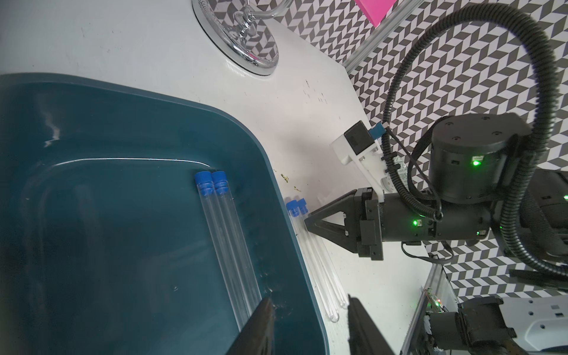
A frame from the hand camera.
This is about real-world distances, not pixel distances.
Please give distance of pixel (413, 87) from pixel (98, 152). Write numbers in words.
Answer: Seventy-seven centimetres
Which sits in front relative to the camera, pixel (269, 328) or pixel (133, 282)?
Answer: Pixel (269, 328)
Checking: how far is pixel (382, 265) from my camera right now? Write numbers in words.
Answer: Forty centimetres
What's the distance from my viewpoint to pixel (260, 60)? Write numbers in words.
Answer: Thirty-three centimetres
